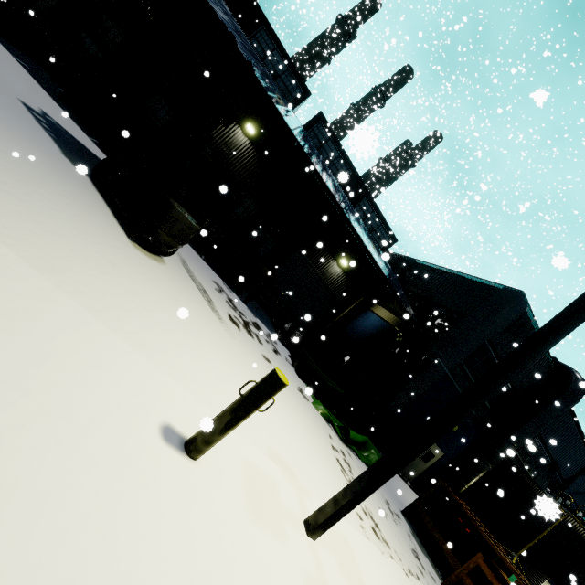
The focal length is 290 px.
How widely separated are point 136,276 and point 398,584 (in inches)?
271

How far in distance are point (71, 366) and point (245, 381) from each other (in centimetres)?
383

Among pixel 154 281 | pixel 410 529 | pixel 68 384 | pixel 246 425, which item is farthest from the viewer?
pixel 410 529

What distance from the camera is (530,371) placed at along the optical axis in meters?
15.7

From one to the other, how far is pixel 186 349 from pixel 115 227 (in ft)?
10.2

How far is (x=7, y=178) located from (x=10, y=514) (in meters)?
4.15

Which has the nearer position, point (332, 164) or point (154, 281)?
point (154, 281)

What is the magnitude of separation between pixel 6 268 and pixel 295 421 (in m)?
6.04

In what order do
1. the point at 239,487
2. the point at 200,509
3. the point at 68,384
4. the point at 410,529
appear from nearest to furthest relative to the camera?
1. the point at 68,384
2. the point at 200,509
3. the point at 239,487
4. the point at 410,529

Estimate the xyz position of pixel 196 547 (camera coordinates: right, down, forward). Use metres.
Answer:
(-0.72, 1.91, 2.20)

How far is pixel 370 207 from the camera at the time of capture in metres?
22.0

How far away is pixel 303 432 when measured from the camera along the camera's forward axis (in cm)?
687

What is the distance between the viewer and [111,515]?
1.83 meters

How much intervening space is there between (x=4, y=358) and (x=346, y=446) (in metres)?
9.69

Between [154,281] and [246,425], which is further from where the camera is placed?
[154,281]

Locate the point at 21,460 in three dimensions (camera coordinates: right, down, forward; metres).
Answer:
(-1.52, 0.94, 1.64)

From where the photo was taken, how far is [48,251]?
11.3ft

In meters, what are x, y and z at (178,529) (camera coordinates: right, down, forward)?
(-0.85, 1.76, 2.18)

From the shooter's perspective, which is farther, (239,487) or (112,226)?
(112,226)

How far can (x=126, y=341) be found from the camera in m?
3.51

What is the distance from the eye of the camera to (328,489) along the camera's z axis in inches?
224

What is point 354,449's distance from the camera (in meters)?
9.66

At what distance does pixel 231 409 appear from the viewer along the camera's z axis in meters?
2.83
